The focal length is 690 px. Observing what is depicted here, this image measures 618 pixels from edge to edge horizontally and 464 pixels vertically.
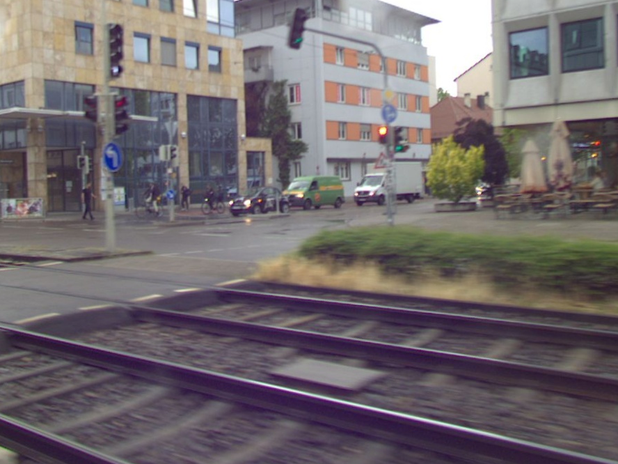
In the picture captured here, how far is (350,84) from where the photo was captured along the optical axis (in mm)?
59169

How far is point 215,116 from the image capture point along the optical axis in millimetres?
45720

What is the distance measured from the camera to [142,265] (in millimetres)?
12420

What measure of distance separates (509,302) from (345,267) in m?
2.39

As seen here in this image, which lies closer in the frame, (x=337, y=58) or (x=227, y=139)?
(x=227, y=139)

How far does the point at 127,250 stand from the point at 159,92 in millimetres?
26402

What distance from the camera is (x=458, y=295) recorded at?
8535 millimetres

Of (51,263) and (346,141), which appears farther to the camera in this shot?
(346,141)

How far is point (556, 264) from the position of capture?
8.20m

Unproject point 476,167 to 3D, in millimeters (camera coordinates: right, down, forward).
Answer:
(6886, -2613, 29489)

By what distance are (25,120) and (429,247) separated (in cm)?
3031

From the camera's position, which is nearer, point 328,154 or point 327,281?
point 327,281

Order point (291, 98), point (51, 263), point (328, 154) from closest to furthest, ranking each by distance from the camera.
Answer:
point (51, 263), point (328, 154), point (291, 98)

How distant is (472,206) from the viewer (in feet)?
99.0

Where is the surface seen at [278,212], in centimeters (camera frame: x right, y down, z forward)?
(-151, -93, 3399)

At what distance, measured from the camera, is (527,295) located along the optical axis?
8.37 meters

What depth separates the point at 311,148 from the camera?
56.6 meters

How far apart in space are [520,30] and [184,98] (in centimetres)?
2276

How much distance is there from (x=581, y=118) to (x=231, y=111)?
85.5ft

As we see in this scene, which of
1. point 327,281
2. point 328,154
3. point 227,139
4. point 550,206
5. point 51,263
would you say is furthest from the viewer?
point 328,154

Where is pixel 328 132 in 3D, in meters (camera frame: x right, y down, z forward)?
(1.58, -7.90, 56.72)

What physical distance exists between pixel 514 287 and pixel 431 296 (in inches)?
37.7

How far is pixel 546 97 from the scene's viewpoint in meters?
26.2
